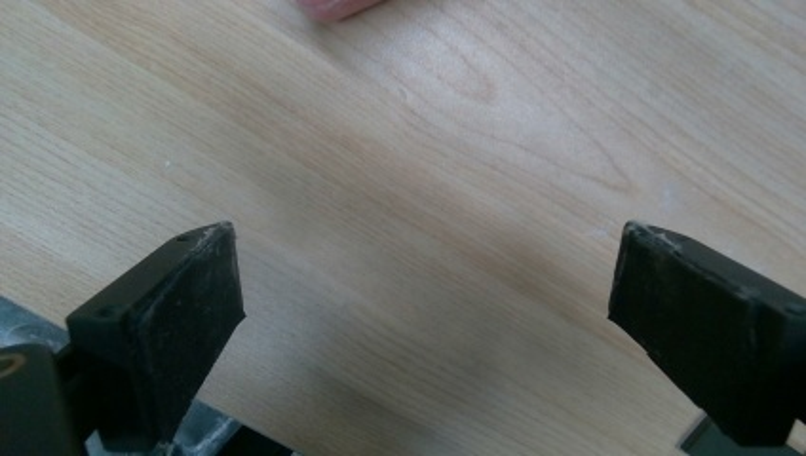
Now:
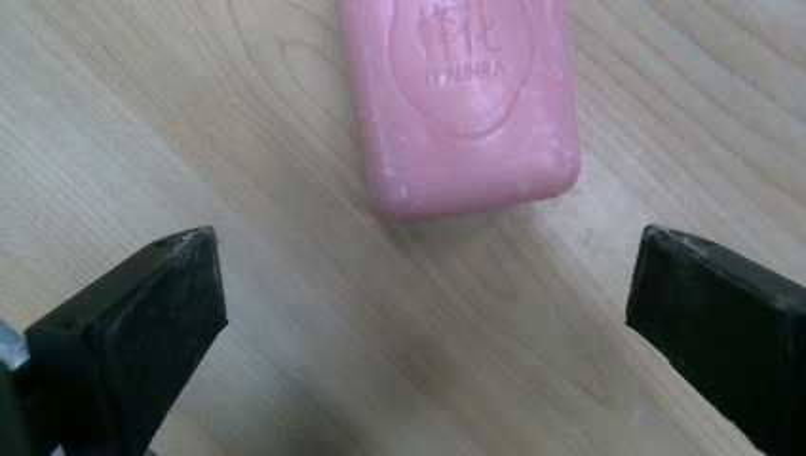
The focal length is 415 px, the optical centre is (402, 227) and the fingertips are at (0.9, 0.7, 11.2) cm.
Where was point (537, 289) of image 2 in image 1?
[513, 76]
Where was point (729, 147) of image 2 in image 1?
out of view
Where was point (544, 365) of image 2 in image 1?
[546, 164]
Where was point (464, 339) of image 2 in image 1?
[451, 157]
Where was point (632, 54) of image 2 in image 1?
out of view
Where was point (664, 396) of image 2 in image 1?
[691, 166]
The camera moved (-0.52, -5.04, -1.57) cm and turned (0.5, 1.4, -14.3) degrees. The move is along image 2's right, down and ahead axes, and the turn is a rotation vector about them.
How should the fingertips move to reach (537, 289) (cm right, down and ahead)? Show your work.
Match in image 1: (513, 76)
Lens distortion: small
Corrected for the turn = (513, 76) rotated by (-0.5, -1.4, 14.3) degrees = (535, 112)
Disparity in y = 112 - 289 = -177 px
Pixels from centre = 112 - 227 = -115 px
Depth = (focal length * move down - pixels from centre * move ahead) / disparity = (415 * (-5.04) - (-115) * (-1.57)) / (-177) = (-2091.6 - 180.55) / (-177) = -2272.15 / (-177) = 12.8 cm
Right of the camera = (x - centre x) * depth / focal length = (537 - 402) * 12.8 / 415 = 4.2 cm
Down from the camera = (y - centre y) * depth / focal length = (289 - 227) * 12.8 / 415 = 1.9 cm
Offset = (right, down, depth) - fingertips = (4.2, 1.9, 12.8) - (0.9, 0.7, 11.2) = (3.3, 1.2, 1.6) cm
Between the fingers? maybe
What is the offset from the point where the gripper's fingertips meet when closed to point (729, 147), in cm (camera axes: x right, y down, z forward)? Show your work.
Match in image 1: out of view, so can't triangulate
Depth ≈ 12.2 cm
Right of the camera = (x - centre x) * depth / focal length = (729 - 402) * 12.2 / 415 = 9.6 cm
Down from the camera = (y - centre y) * depth / focal length = (147 - 227) * 12.2 / 415 = -2.4 cm
Offset = (right, down, depth) - fingertips = (9.6, -2.4, 12.2) - (0.9, 0.7, 11.2) = (8.7, -3.1, 1.0) cm
Between the fingers? no
